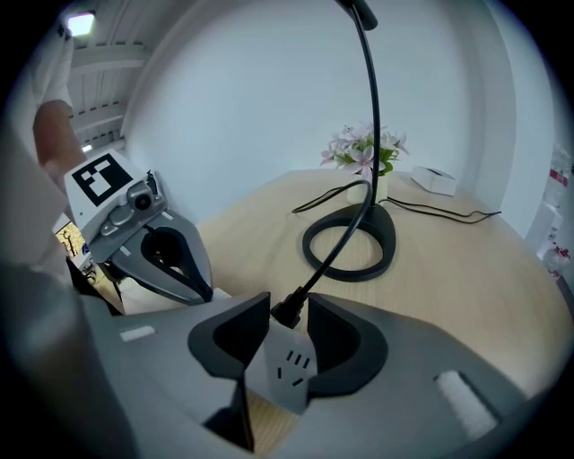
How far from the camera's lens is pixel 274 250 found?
22.5cm

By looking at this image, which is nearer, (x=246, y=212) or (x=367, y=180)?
(x=367, y=180)

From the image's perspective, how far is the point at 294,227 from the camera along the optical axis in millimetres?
276

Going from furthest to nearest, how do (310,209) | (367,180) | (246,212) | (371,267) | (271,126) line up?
(271,126)
(246,212)
(310,209)
(367,180)
(371,267)

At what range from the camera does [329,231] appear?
0.240 meters

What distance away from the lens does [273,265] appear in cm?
19.9

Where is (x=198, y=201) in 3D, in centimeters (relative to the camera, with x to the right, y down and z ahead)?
(-105.6, -32.4, 142.3)

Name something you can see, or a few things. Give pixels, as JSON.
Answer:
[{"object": "cord", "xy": [335, 251]}]

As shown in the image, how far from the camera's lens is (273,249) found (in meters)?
0.228

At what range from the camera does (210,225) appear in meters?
0.338

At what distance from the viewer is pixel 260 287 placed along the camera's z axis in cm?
16.9

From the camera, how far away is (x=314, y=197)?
38.7cm

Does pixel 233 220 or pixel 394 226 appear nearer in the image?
pixel 394 226

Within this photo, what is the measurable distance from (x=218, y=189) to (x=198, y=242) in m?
1.273

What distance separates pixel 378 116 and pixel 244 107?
932mm

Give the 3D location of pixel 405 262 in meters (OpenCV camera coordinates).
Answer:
(0.171, 0.049, 0.156)

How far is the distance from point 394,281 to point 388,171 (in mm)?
224

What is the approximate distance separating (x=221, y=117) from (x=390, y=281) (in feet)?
4.154
